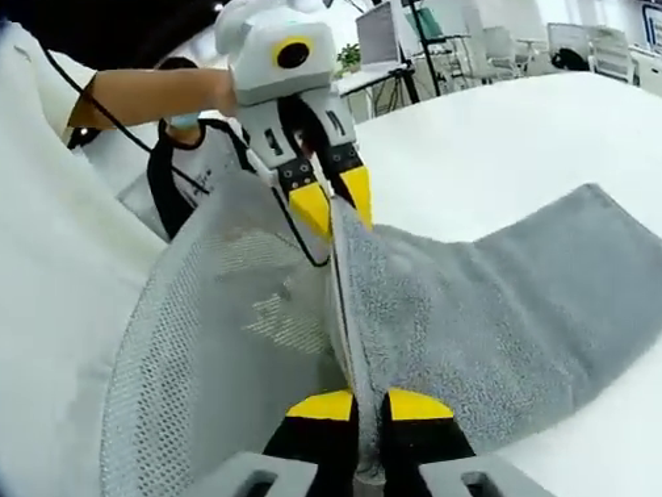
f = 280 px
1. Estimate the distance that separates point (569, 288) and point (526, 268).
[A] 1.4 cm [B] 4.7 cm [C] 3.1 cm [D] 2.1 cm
[B] 4.7 cm
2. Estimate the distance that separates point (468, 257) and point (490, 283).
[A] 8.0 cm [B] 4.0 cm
[B] 4.0 cm
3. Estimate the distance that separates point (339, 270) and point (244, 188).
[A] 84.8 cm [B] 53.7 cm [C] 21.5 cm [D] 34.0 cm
[C] 21.5 cm
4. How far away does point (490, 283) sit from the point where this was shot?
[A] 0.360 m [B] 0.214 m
[B] 0.214 m
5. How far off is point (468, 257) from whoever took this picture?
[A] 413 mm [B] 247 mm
[B] 247 mm
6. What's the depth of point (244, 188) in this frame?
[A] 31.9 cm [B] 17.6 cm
[A] 31.9 cm
